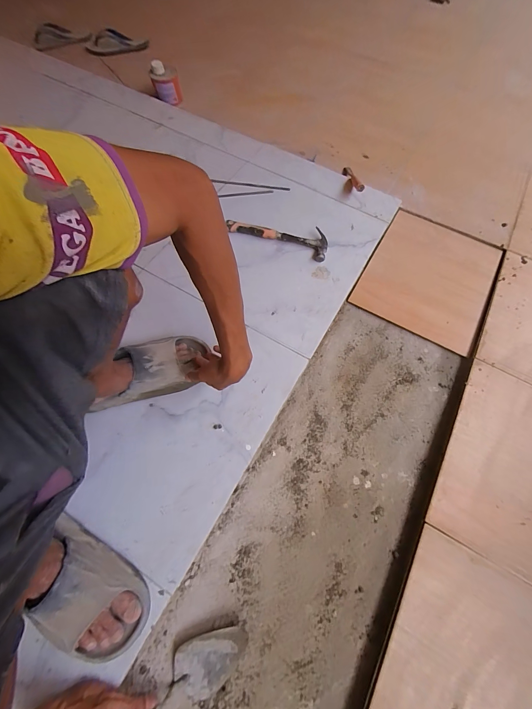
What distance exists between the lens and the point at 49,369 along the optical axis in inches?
10.54

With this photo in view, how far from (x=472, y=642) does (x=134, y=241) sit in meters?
0.787

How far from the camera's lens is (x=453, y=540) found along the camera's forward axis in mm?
580

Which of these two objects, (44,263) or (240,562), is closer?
(44,263)

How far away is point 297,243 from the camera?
81.6 centimetres

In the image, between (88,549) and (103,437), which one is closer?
(88,549)

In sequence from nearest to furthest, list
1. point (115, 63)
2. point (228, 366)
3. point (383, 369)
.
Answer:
point (228, 366)
point (383, 369)
point (115, 63)

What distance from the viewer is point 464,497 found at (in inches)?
23.84

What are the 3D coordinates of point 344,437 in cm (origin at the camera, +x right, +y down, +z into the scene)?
(18.6, 18.5, 69.8)

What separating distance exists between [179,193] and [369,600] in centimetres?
74.3

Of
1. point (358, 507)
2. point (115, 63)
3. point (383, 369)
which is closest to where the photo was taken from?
point (358, 507)

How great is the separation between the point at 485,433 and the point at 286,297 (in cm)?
55.5

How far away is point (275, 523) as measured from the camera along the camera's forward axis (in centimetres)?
64.5

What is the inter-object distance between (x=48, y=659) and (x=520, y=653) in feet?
2.544

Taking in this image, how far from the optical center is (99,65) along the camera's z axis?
125.1cm

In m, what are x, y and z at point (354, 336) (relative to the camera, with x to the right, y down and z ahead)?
(0.241, -0.053, 0.783)

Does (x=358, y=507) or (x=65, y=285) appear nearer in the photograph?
(x=65, y=285)

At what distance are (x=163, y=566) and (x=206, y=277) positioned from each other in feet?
1.716

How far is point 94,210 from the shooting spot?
0.209 metres

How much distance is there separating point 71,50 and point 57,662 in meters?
1.982

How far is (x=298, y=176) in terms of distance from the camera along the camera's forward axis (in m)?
0.905

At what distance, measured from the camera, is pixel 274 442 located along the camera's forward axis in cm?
70.1

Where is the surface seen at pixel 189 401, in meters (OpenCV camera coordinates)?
(-0.160, 0.097, 0.683)
